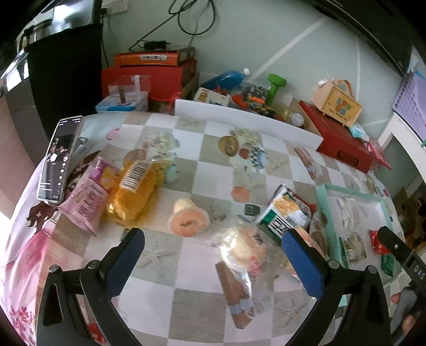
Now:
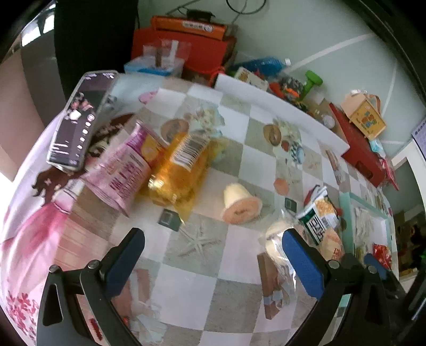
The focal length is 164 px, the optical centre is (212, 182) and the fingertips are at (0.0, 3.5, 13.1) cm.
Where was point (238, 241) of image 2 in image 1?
[194, 252]
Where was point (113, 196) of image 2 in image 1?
[82, 220]
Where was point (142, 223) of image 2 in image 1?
[108, 241]
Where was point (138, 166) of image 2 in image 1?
[98, 194]
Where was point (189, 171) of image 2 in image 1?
[134, 192]
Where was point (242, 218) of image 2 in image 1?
[193, 229]
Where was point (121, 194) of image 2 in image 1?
[87, 217]
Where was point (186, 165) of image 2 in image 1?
[131, 188]
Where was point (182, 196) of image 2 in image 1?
[131, 215]
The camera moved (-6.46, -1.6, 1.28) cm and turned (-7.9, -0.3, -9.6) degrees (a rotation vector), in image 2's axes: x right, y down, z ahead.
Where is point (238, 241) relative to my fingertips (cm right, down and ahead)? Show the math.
In image 1: (194, 252)
Lens distortion: too large to triangulate
Depth by eye: about 18.3 cm
Right of the camera: about 3.2 cm
Down from the camera: about 6.9 cm
From the fingertips = (right, down, depth) - fingertips = (3.2, 6.9, 18.3) - (0.0, 3.5, 13.1) = (3.2, 3.4, 5.2) cm
Would closing now pinch that exact spot? no
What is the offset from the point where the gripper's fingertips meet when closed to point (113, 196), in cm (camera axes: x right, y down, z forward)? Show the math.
In image 1: (82, 220)
Lens distortion: too large to triangulate
Depth by eye: about 14.1 cm
Right of the camera: about -9.8 cm
Down from the camera: about 1.3 cm
From the fingertips = (right, down, depth) - fingertips = (-9.8, 1.3, 14.1) - (0.0, 3.5, 13.1) = (-9.8, -2.2, 1.0) cm
Would closing now pinch that exact spot? no
